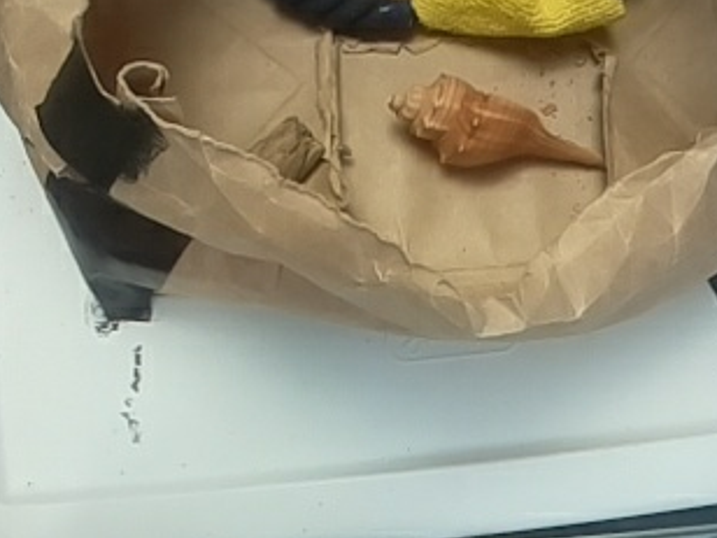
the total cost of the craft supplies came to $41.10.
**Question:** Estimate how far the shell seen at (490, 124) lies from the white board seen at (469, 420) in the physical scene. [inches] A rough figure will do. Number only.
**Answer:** 4

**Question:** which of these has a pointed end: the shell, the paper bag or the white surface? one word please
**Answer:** shell

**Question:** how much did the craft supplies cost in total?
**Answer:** the craft supplies cost $41.10 in total.

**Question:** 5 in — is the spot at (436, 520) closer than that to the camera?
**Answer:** no

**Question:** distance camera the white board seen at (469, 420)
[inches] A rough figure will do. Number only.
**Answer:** 11

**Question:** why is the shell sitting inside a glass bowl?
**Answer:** it's not in a glass bowl, it's in a brown paper bag.

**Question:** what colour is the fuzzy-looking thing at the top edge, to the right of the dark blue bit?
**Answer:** it's bright yellow.

